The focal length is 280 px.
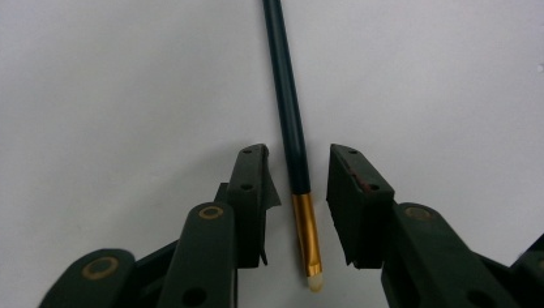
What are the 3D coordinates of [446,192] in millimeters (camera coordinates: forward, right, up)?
(121, 75, -17)

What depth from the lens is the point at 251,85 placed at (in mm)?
109

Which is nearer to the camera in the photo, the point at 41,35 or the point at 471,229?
the point at 41,35

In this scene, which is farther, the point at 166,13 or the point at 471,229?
the point at 471,229

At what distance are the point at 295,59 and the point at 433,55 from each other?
5.6cm

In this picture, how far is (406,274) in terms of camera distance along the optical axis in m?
0.064

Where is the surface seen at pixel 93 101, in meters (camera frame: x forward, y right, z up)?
(0.105, -0.067, 0.020)

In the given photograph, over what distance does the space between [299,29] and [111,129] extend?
8.1 cm

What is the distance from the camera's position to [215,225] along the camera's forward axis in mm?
63

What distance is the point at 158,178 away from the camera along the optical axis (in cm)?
11.0

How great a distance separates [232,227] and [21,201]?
0.318ft

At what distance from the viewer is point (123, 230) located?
0.364 ft

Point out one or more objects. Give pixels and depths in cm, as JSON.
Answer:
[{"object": "thin dark brush", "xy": [290, 122], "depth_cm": 10.8}]

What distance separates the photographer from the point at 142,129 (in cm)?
10.7

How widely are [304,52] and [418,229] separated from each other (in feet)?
0.246

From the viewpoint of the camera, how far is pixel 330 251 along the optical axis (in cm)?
12.0

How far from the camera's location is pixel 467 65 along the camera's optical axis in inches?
4.54
